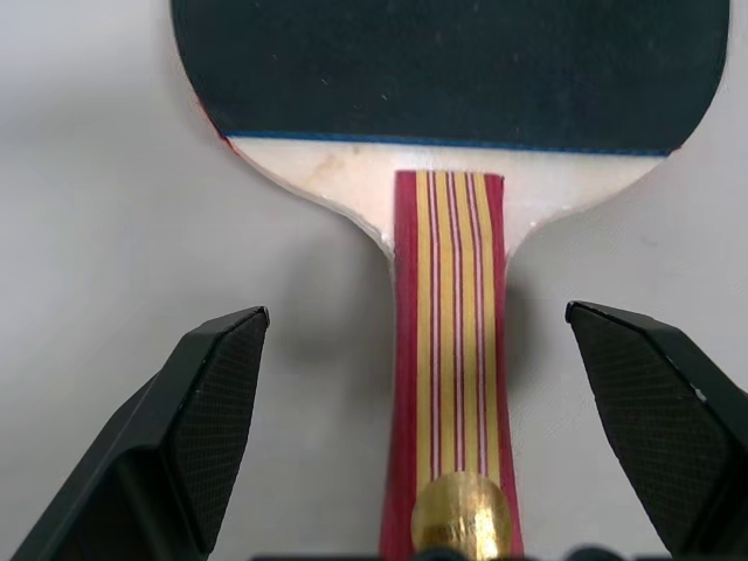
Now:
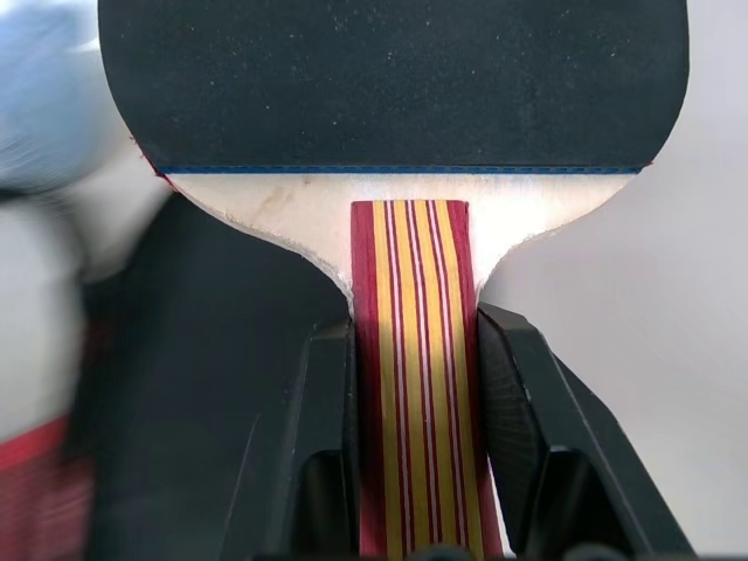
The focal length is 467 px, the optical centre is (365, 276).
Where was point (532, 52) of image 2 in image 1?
moved
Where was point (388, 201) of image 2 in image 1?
moved
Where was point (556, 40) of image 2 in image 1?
moved
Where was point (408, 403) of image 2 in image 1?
moved
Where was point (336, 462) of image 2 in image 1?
on the gripper
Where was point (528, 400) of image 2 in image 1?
on the gripper
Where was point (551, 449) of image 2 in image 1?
on the gripper
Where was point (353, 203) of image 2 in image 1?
moved
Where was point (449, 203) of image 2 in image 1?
moved
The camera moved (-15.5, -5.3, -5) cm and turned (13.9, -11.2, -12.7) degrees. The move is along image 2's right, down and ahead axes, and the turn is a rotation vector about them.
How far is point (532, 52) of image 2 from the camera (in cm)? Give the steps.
Match in image 1: it moved, so can't triangulate
Depth ≈ 10.3 cm
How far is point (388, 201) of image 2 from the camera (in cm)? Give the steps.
Match in image 1: it moved, so can't triangulate
Depth ≈ 9.7 cm
